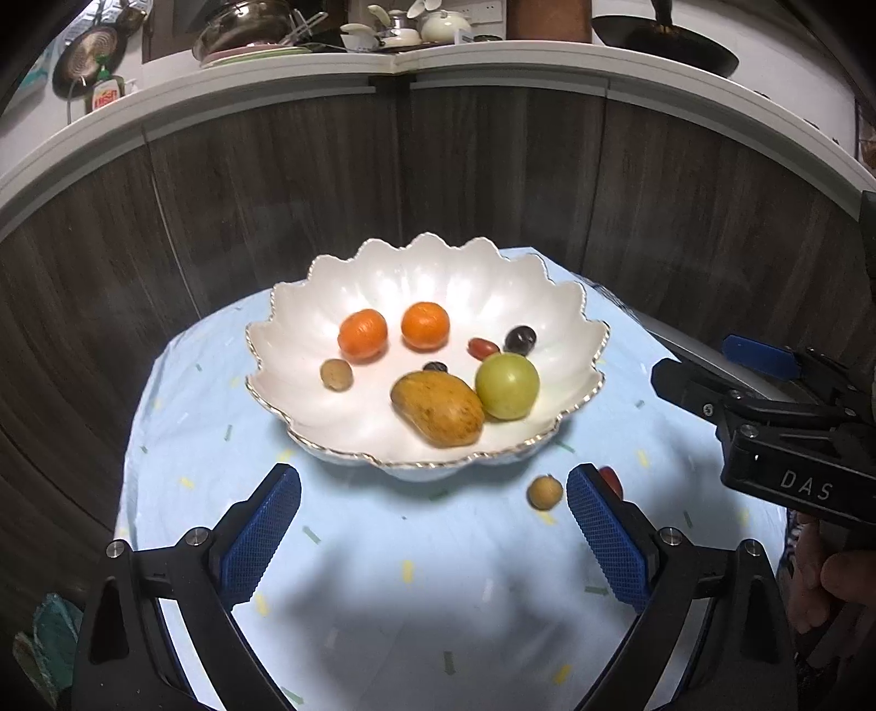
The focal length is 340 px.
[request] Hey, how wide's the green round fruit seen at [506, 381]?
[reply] 4.6 centimeters
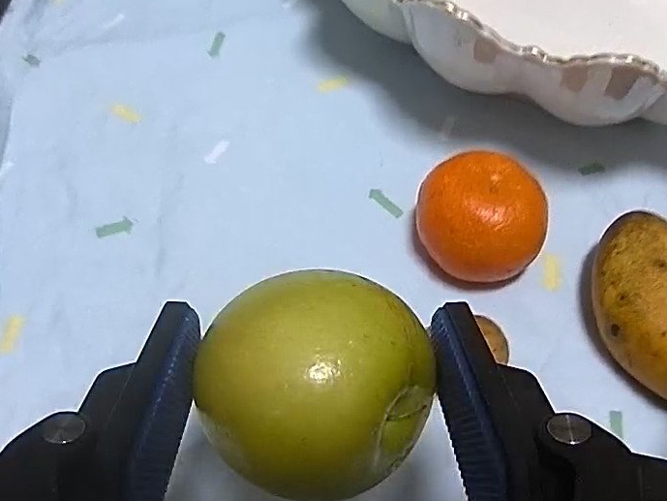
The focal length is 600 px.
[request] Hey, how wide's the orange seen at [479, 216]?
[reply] 4.4 centimeters
